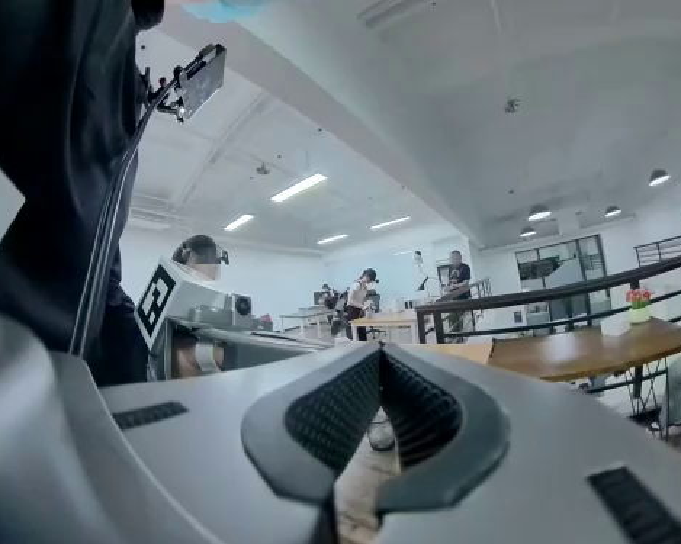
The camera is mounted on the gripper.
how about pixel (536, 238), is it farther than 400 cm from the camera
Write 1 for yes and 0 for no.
1
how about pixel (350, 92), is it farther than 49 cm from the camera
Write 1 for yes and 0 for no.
1
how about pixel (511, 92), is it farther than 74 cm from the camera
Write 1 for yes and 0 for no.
1
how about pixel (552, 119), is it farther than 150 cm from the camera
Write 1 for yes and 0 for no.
1
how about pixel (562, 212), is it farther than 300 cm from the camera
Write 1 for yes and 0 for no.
1
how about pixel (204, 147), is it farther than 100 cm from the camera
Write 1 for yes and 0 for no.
1
